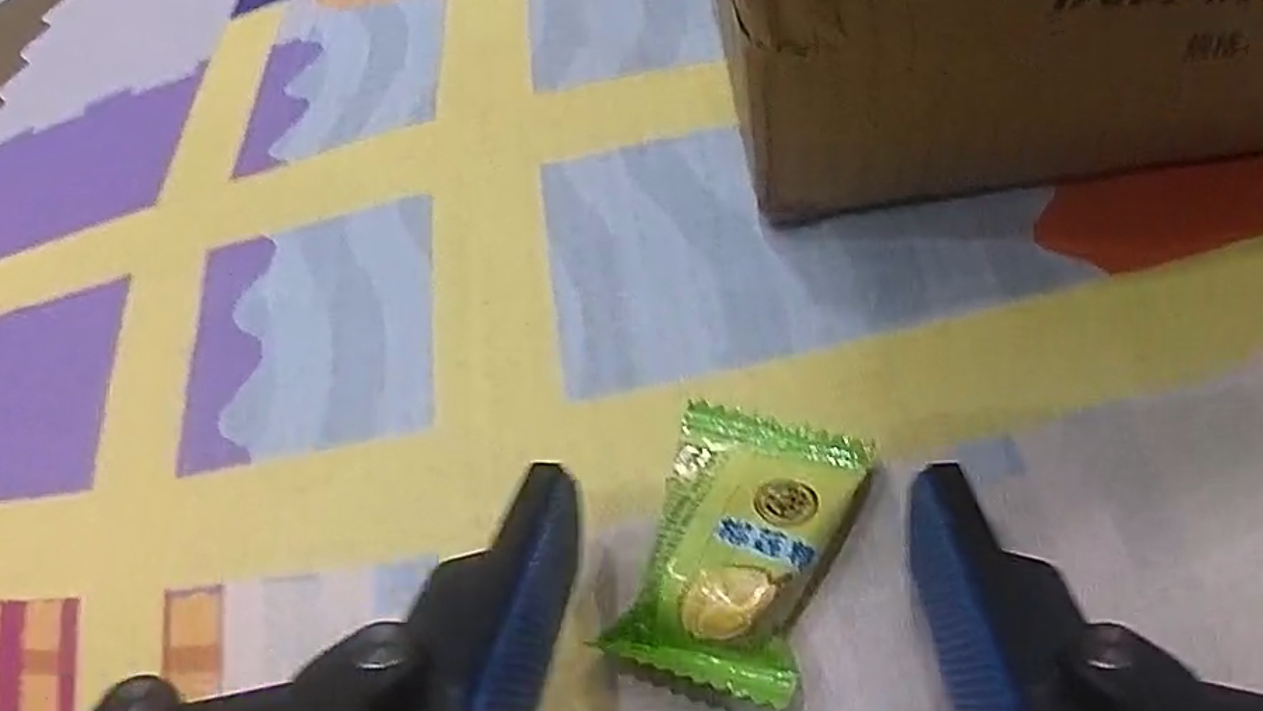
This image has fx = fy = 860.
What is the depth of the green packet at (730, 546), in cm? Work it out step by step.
Actual size ≈ 2.5 cm
Edge pixels: (660, 523), (819, 576)
Apparent size = √((819 − 660)² + (576 − 523)²) = 168 px
Depth = focal length × actual size / apparent size = 860 × 2.5 / 168 = 12.8 cm
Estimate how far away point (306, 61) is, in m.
0.23
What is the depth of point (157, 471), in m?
0.15
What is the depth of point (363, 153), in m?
0.20
